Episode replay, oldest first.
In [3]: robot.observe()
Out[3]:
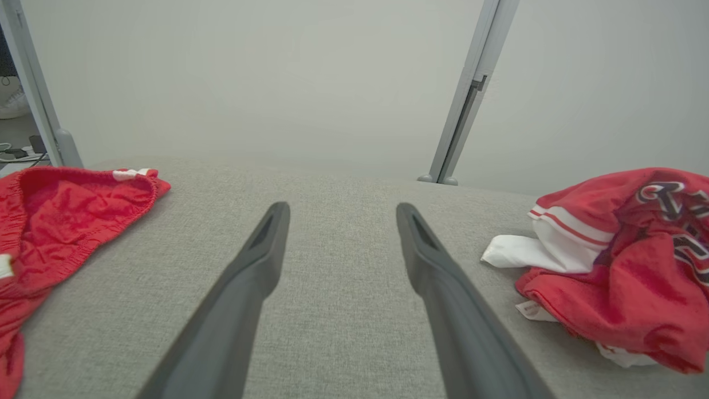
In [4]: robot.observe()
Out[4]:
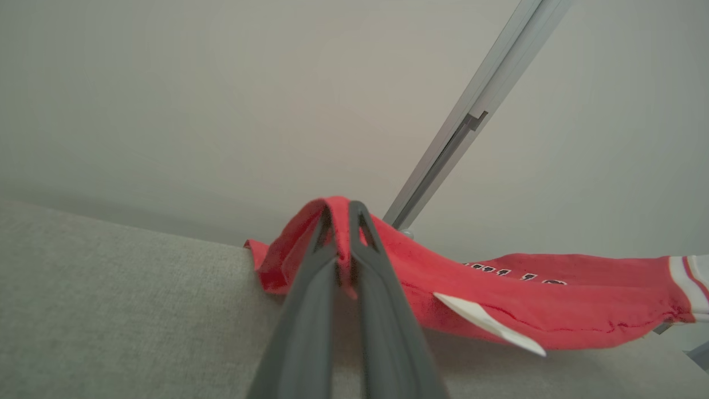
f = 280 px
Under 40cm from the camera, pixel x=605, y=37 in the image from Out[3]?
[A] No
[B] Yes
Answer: [A]
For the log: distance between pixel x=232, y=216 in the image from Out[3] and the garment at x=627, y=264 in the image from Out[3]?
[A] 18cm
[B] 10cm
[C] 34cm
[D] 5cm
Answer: [C]
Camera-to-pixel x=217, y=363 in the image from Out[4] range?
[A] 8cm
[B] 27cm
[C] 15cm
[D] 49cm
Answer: [C]
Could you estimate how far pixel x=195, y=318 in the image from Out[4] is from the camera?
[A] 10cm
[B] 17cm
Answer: [B]
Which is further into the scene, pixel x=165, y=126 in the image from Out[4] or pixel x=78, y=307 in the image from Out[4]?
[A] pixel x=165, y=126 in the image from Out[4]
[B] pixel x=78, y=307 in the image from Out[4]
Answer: [A]
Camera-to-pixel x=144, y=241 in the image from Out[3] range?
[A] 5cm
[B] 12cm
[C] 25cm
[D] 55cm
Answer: [C]
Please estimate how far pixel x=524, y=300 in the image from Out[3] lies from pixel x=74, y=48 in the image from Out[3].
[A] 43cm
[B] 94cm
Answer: [B]
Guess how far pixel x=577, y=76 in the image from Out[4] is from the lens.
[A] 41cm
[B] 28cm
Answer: [A]
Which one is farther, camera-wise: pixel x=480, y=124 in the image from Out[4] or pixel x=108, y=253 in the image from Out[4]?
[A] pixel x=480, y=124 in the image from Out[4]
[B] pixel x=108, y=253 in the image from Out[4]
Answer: [A]
